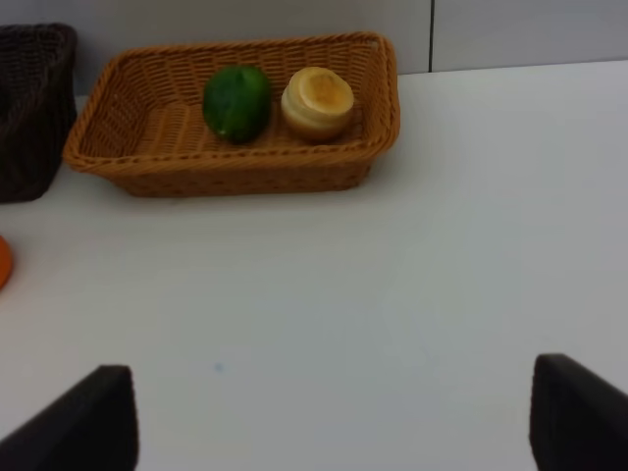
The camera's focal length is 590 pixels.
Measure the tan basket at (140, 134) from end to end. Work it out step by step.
Real span ~ 29.2 cm
Edge pixels: (72, 131), (399, 107)
Span in the image = sqrt((399 - 72)**2 + (131 - 107)**2) = 328 px
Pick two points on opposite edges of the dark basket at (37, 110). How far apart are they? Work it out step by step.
Real span ~ 18.1 cm
Edge pixels: (38, 25), (38, 197)
Span in the image = 197 - 25 = 172 px
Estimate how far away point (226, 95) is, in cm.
55.1
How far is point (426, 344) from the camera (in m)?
0.43
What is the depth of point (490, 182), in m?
0.54
